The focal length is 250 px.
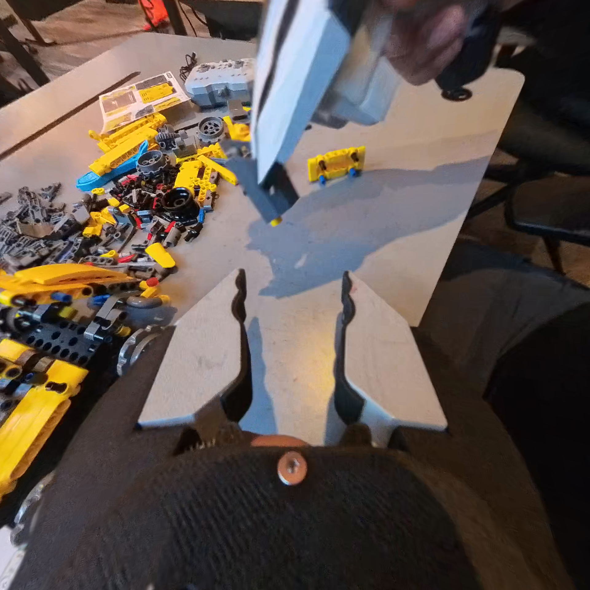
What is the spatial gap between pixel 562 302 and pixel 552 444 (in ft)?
0.592

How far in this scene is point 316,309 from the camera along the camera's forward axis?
0.191 metres

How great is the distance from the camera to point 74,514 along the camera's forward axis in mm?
47

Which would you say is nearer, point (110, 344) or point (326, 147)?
point (110, 344)

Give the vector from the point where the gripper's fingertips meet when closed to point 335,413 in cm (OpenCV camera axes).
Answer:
(2.5, 8.9, 0.3)

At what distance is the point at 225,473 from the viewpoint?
4.9 centimetres

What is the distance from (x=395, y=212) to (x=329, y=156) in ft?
0.277

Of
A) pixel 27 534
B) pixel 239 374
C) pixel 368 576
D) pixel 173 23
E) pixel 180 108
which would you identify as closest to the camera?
pixel 368 576

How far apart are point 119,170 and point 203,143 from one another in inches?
4.15

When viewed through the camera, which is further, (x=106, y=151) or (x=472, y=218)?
(x=472, y=218)

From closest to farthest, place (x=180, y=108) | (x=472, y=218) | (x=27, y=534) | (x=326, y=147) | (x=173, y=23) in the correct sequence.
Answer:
(x=27, y=534) < (x=326, y=147) < (x=180, y=108) < (x=472, y=218) < (x=173, y=23)

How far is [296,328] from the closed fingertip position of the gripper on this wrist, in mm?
52

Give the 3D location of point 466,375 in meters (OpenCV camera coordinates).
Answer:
(0.163, 0.077, 0.235)

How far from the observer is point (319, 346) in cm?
17.7

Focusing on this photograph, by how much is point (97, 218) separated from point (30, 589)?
301 mm

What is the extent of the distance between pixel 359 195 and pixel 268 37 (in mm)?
149

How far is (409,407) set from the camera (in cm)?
6.5

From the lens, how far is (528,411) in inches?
6.96

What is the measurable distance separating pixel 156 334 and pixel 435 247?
0.222 meters

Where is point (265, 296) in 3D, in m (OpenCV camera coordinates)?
(-0.024, 0.001, 0.201)

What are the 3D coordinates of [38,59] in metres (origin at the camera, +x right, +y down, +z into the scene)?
(-2.633, -2.416, 2.542)

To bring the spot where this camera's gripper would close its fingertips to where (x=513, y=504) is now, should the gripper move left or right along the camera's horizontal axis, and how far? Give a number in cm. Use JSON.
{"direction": "right", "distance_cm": 4.3}

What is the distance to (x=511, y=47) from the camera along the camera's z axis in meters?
0.550

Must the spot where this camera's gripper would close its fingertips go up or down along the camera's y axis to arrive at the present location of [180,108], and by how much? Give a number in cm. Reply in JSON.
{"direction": "up", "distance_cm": 26.3}

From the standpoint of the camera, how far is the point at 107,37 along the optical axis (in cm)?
262.6

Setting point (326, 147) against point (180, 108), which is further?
point (180, 108)

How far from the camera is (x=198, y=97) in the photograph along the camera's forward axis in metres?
0.339
